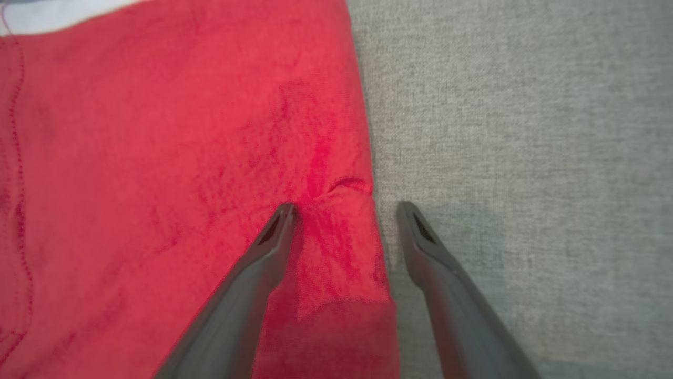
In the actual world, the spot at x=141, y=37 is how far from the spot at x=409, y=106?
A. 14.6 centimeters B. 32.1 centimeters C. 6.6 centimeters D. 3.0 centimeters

A

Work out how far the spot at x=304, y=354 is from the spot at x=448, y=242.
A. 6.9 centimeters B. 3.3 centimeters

A

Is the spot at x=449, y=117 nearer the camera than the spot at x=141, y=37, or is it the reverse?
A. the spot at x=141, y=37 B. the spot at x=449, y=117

B

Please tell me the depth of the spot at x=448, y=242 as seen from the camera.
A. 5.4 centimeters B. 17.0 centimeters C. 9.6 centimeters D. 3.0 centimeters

C

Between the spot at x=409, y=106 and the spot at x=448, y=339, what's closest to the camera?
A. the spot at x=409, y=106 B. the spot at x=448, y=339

B

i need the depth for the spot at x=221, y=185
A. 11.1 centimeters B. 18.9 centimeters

A

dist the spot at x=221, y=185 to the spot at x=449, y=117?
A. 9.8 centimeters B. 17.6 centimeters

A

